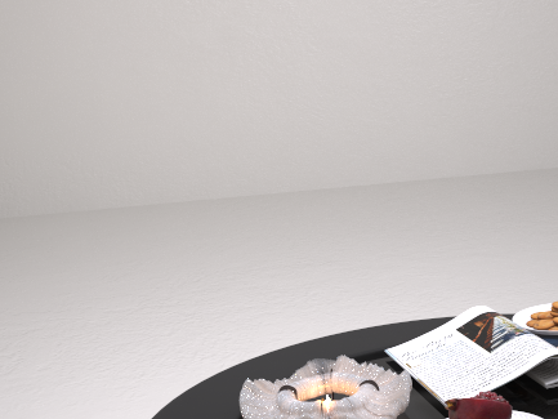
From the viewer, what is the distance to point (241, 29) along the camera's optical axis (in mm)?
6400

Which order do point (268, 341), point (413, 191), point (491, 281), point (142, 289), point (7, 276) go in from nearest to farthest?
point (268, 341)
point (491, 281)
point (142, 289)
point (7, 276)
point (413, 191)

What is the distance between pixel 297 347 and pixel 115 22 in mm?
4756

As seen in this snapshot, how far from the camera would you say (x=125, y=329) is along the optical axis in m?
4.05

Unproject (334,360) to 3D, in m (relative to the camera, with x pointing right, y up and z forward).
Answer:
(0.09, -0.25, 1.94)

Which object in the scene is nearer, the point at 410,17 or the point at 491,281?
the point at 491,281

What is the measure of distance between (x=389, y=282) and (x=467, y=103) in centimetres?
231

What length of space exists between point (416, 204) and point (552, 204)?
706 mm

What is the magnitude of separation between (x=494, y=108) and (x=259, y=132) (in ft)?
4.35

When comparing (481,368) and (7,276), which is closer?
(481,368)

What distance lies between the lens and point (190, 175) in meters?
6.61

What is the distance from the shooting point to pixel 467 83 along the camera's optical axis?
6263mm

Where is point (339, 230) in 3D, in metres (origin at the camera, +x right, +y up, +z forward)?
(0.28, -0.09, 5.30)

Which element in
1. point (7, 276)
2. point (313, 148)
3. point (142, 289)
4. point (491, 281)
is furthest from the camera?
point (313, 148)

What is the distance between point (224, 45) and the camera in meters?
6.43

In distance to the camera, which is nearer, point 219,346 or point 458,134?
point 219,346

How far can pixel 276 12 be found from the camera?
6.35 metres

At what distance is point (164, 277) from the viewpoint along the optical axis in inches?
188

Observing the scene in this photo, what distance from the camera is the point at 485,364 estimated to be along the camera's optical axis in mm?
1762

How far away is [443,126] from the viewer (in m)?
6.33

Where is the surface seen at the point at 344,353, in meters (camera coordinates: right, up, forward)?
(0.11, -0.24, 1.97)

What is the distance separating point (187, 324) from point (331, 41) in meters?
2.74

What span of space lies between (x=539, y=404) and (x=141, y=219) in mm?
4688
